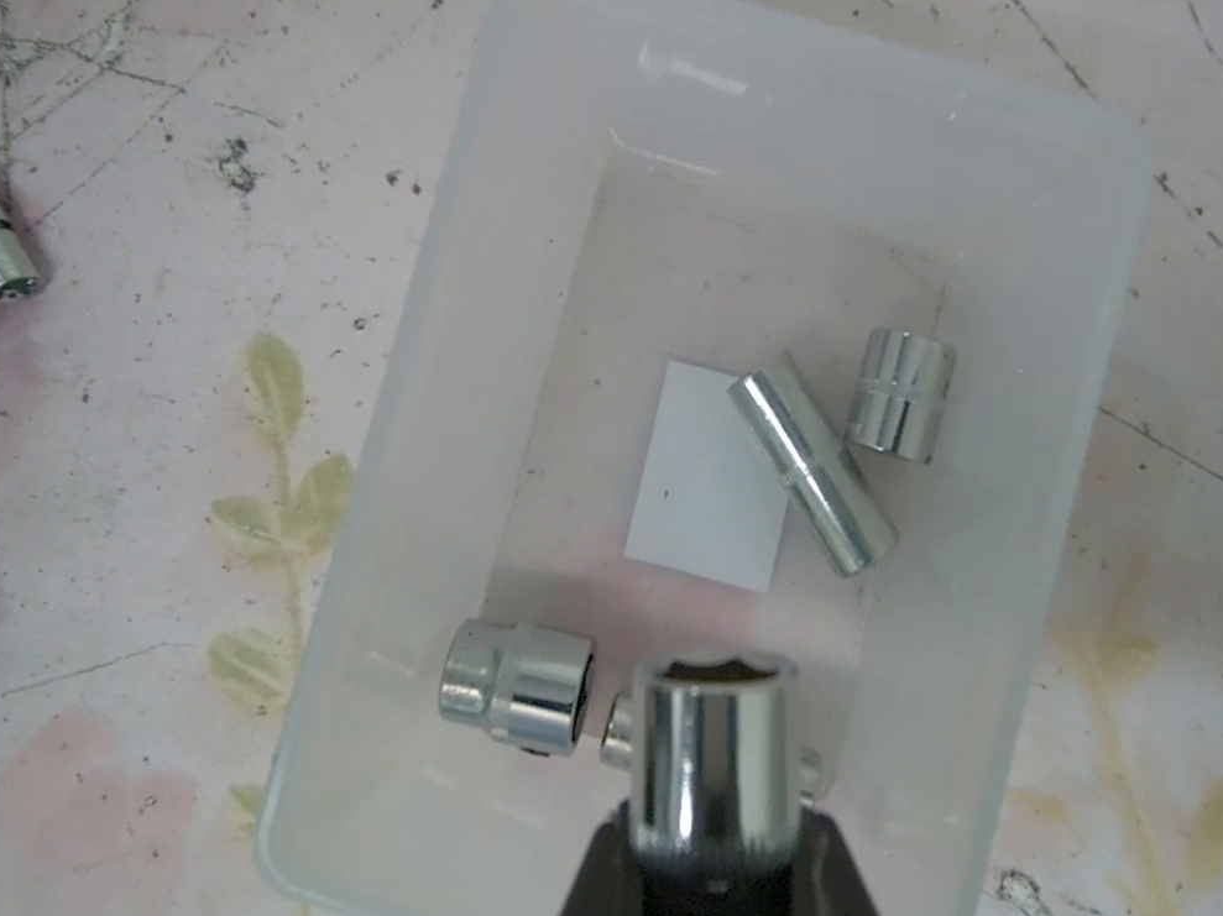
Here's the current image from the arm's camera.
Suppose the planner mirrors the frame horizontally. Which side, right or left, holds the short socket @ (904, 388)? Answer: left
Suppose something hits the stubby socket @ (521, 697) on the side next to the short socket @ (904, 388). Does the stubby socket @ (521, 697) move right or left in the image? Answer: left
